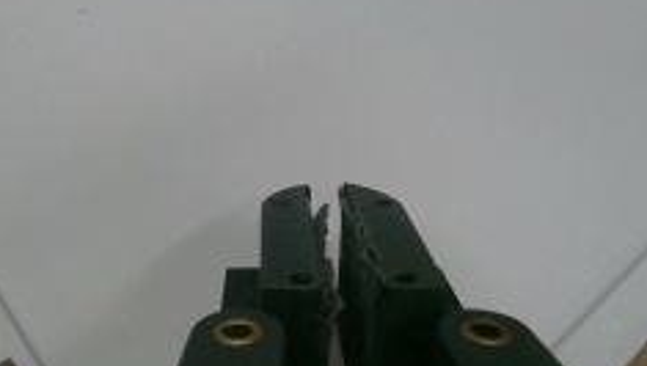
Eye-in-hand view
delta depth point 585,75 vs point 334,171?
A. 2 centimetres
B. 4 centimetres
B. 4 centimetres
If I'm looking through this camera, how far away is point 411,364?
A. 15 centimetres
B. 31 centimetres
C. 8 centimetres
C. 8 centimetres
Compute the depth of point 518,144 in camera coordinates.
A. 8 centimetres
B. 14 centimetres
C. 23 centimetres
B. 14 centimetres
